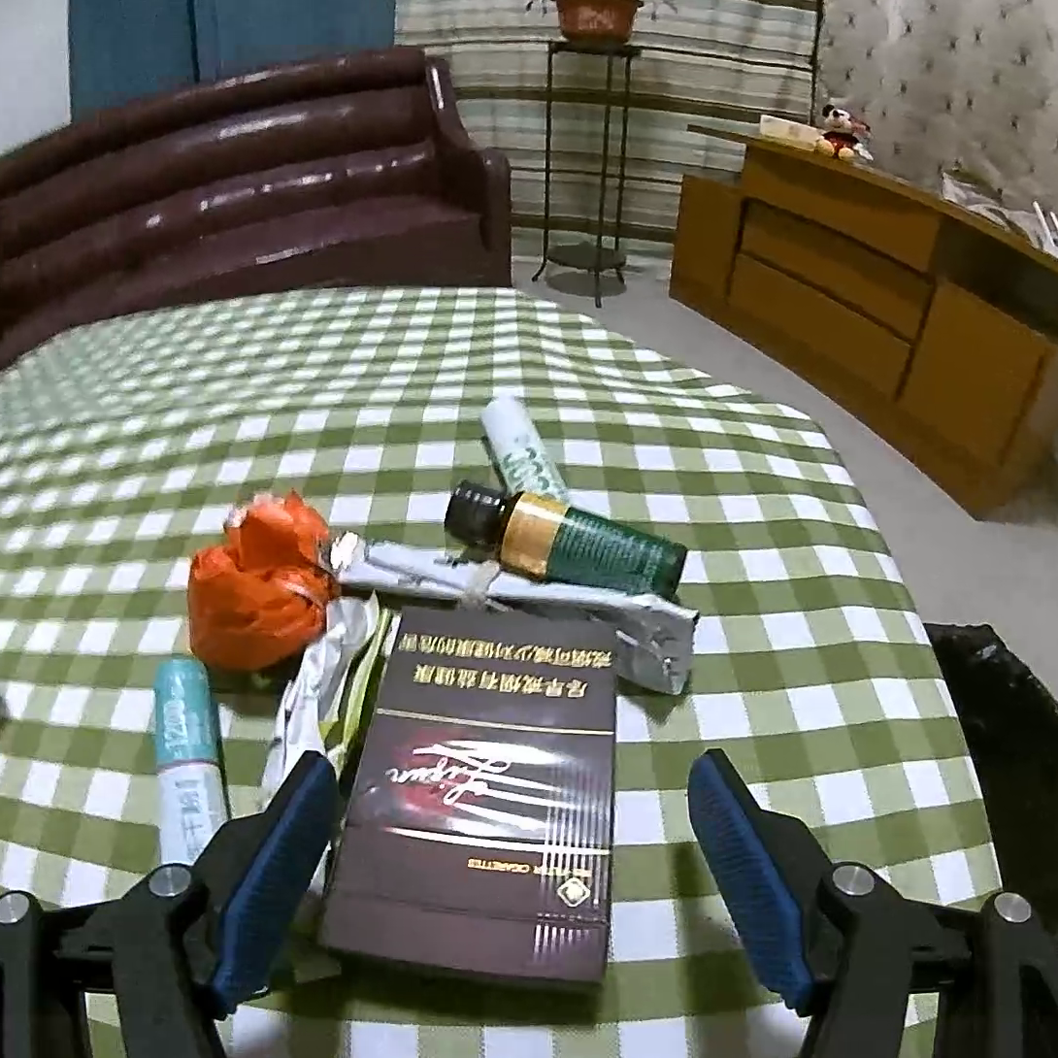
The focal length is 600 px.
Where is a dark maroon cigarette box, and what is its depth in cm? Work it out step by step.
Position in the image: (477, 809)
Endpoints: (355, 778), (613, 810)
Size in the image = √((613 − 355)² + (810 − 778)²) = 260 px
True size ≈ 4.8 cm
Distance = focal length × true size ÷ size in the image = 600 × 4.8 ÷ 260 = 11.1 cm
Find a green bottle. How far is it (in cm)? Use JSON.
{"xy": [574, 546], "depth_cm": 15.5}
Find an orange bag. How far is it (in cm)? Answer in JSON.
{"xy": [258, 605], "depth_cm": 13.1}
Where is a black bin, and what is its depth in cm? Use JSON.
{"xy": [1020, 760], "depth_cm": 26.9}
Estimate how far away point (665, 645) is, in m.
0.142
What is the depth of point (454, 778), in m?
0.107
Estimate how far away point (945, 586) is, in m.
0.935
